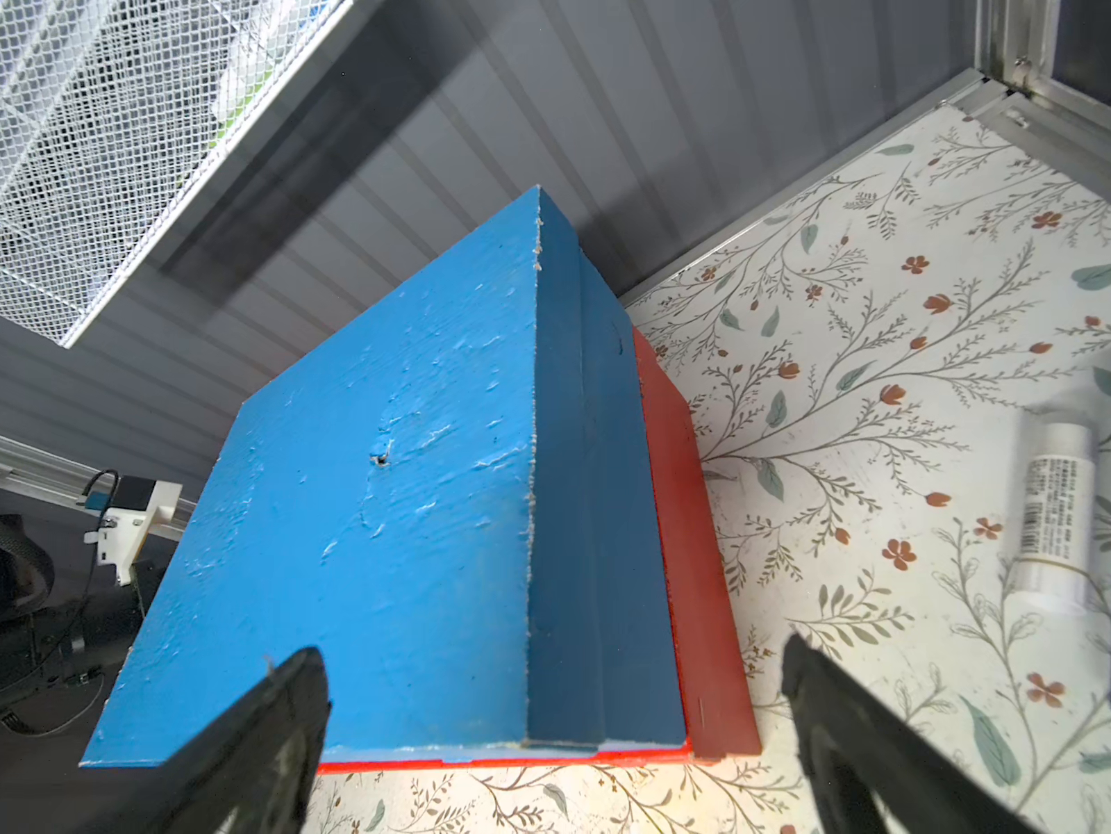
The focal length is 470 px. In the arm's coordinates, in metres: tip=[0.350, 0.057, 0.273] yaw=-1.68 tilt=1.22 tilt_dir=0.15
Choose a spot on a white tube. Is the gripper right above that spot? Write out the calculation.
White tube: at (1050, 571)
Going straight down, the gripper lands at: (832, 764)
Error right in the image ~ 0.127 m
Error up in the image ~ 0.068 m
Image right, in the arm's axes = (cos(yaw), sin(yaw)) = (cos(-1.68), sin(-1.68)) = (-0.109, -0.994)
Image up, in the arm's axes = (-sin(yaw), cos(yaw)) = (0.994, -0.109)
Move = error right * image right + error up * image up = 0.127 * (-0.109, -0.994) + 0.068 * (0.994, -0.109) = (0.054, -0.134) m
Goal = tip + move = (0.350, 0.057) + (0.054, -0.134) = (0.404, -0.077) m
Length of the move = sqrt(0.054**2 + (-0.134)**2) = 0.144 m
Lined up (within 0.02 m)? 0.144 >= 0.02, so no
